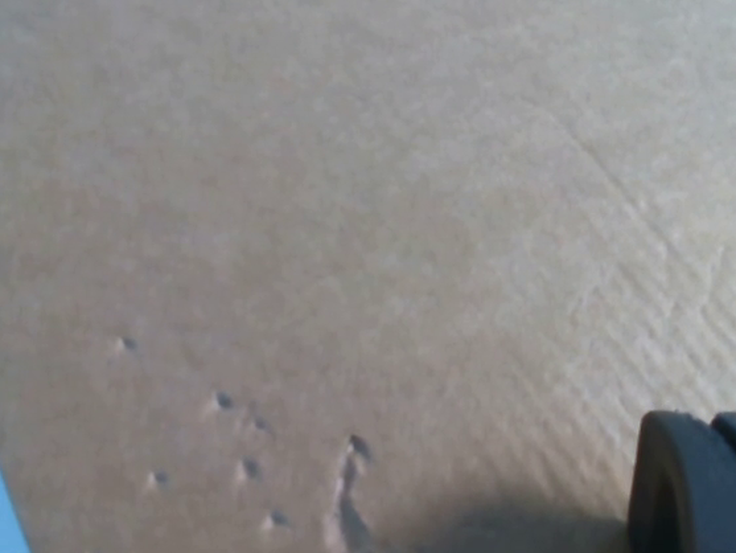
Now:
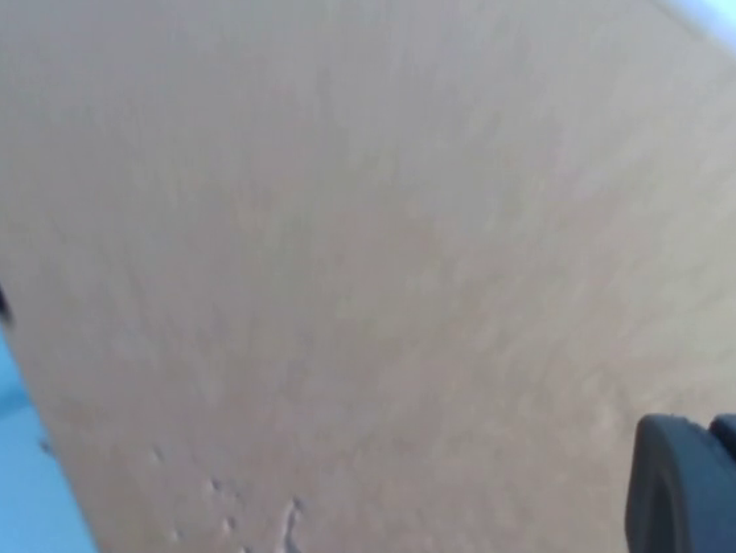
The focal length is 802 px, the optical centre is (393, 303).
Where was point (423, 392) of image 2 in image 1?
[548, 288]
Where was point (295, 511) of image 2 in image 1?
[355, 457]
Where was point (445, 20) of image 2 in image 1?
out of view
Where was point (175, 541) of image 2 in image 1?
[151, 492]
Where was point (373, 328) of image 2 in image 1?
[470, 184]
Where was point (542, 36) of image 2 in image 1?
out of view
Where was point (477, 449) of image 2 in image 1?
[632, 383]
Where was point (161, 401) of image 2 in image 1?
[135, 256]
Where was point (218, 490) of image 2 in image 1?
[228, 410]
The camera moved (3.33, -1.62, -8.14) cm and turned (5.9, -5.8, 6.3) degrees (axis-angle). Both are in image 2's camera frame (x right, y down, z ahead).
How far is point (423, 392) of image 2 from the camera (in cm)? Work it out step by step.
Same point in image 1: (548, 288)
Lens distortion: small
With the camera's turn undone = (548, 288) rotated by (-5.9, 5.8, -6.3) degrees = (636, 349)
Parallax in x = 636 − 423 = 213 px
Pixels from centre = 636 − 393 = 243 px
Depth = (focal length × move right − pixels from centre × move ahead) ÷ parallax = (802 × 3.33 − 243 × (-8.14)) ÷ 213 = (2670.66 − (-1978.02)) ÷ 213 = 4648.68 ÷ 213 = 21.8 cm
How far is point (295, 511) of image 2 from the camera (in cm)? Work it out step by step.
Same point in image 1: (355, 457)
Lens distortion: small
With the camera's turn undone = (355, 457) rotated by (-5.9, 5.8, -6.3) degrees = (458, 544)
Parallax in x = 458 − 295 = 163 px
Pixels from centre = 458 − 393 = 65 px
Depth = (focal length × move right − pixels from centre × move ahead) ÷ parallax = (802 × 3.33 − 65 × (-8.14)) ÷ 163 = (2670.66 − (-529.1)) ÷ 163 = 3199.76 ÷ 163 = 19.6 cm
